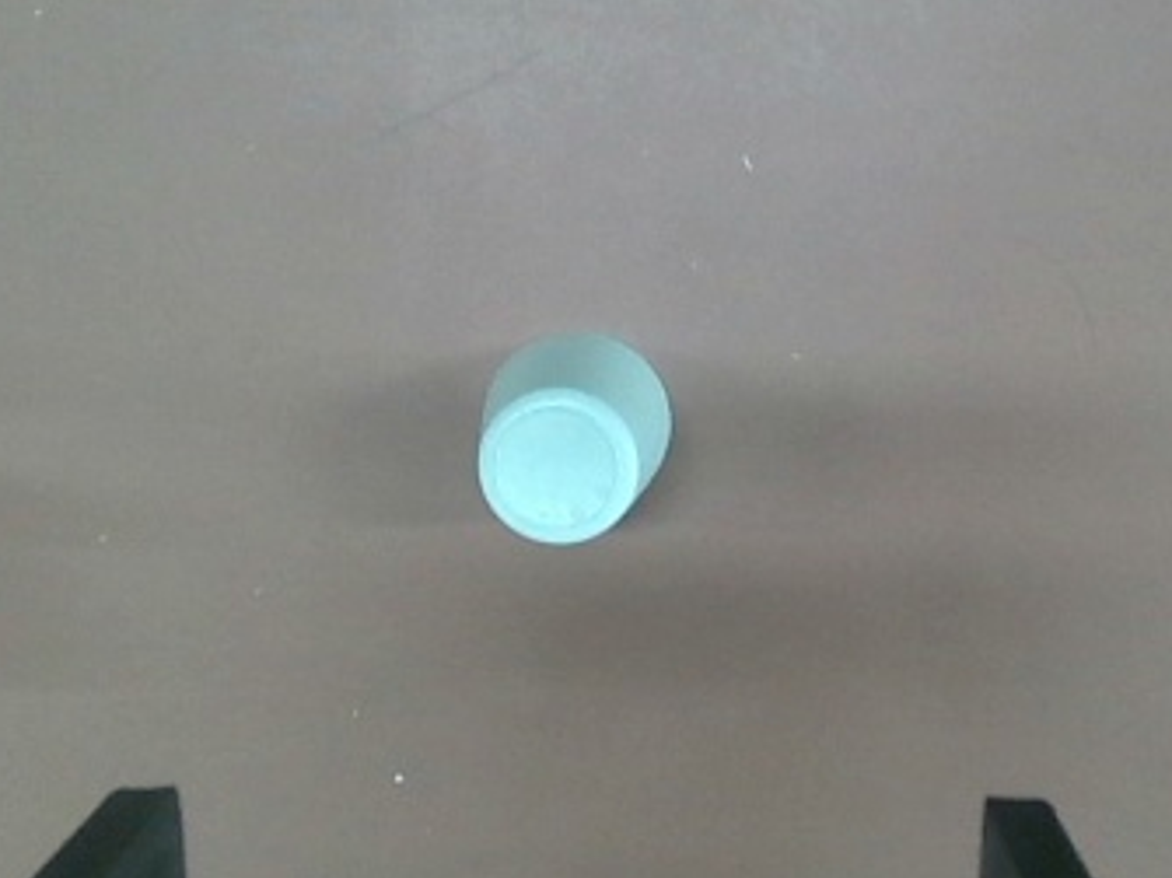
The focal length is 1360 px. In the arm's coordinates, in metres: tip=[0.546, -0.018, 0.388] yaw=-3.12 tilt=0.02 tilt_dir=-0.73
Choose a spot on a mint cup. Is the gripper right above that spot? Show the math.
Mint cup: at (579, 442)
Going straight down, the gripper lands at: (664, 386)
Error right in the image ≈ -0.028 m
Error up in the image ≈ -0.008 m
Image right, in the arm's axes = (cos(yaw), sin(yaw)) = (cos(-3.12), sin(-3.12)) = (-1.000, -0.022)
Image up, in the arm's axes = (-sin(yaw), cos(yaw)) = (0.022, -1.000)
Move = error right × image right + error up × image up = -0.028 × (-1.000, -0.022) + (-0.008) × (0.022, -1.000) = (0.028, 0.009) m
Target = tip + move = (0.546, -0.018) + (0.028, 0.009) = (0.574, -0.009) m
Distance to move = √(0.028² + 0.009²) = 0.029 m
Lined up (within 0.02 m)? 0.029 ≥ 0.02, so no
